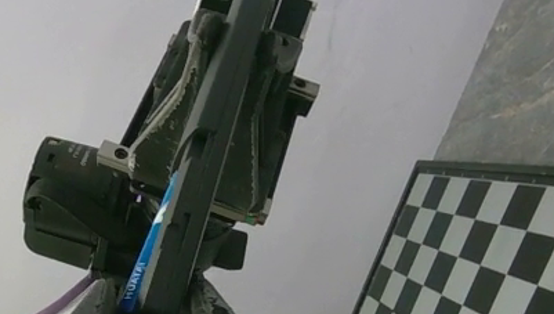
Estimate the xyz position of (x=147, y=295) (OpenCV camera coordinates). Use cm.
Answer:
(-2.8, 3.0, 12.5)

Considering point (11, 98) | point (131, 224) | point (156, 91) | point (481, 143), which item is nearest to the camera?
point (156, 91)

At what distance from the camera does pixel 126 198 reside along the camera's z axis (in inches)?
13.32

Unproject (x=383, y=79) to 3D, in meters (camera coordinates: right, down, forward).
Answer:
(0.126, -0.093, 0.789)

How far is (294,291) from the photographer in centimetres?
78.8

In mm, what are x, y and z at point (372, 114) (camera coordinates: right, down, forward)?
(114, -51, 790)

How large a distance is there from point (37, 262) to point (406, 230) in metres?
0.444

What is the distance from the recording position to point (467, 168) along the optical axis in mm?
599

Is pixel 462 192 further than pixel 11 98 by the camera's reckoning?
No

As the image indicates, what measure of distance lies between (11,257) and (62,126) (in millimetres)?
182

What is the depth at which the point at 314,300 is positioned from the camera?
2.603 feet

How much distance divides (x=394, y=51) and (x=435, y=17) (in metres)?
0.063

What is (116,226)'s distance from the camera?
340 millimetres

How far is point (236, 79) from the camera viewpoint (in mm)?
172

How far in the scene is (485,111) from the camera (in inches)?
25.96

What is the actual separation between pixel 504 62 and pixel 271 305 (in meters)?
0.385

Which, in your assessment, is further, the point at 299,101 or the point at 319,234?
the point at 319,234

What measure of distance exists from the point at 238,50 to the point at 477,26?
683mm

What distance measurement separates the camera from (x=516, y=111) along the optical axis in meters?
0.607

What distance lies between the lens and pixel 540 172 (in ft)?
1.633

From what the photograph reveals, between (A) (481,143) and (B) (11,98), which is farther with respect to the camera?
(B) (11,98)

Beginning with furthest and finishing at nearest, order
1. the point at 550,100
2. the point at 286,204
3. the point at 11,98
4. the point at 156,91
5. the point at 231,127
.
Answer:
the point at 286,204 → the point at 11,98 → the point at 550,100 → the point at 156,91 → the point at 231,127

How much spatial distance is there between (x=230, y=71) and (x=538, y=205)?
37.3 centimetres
